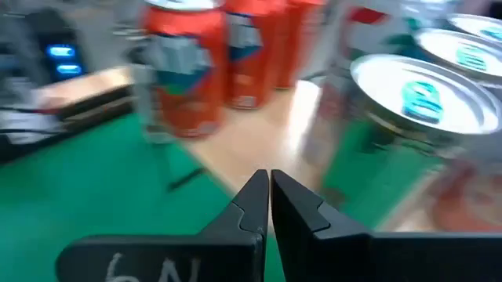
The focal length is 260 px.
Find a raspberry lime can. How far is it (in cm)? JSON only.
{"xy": [185, 23], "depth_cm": 17.6}
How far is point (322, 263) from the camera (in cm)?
5.5
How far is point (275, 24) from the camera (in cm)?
22.9
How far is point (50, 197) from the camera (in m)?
0.35
